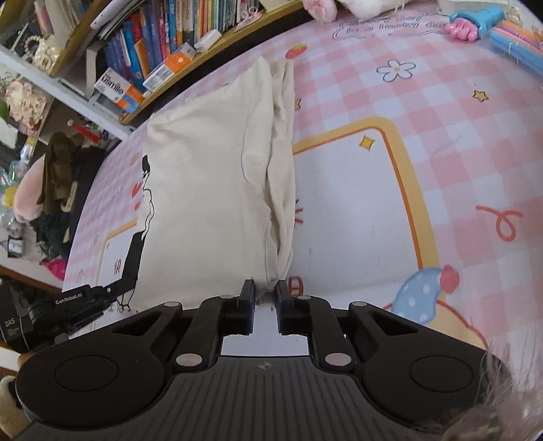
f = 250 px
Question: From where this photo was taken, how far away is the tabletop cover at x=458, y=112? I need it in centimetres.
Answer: 14.6 centimetres.

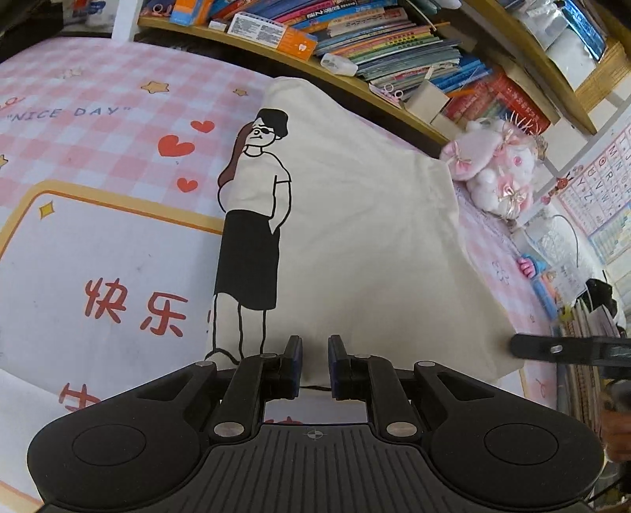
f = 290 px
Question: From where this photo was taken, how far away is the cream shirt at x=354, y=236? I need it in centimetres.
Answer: 21.9 centimetres.

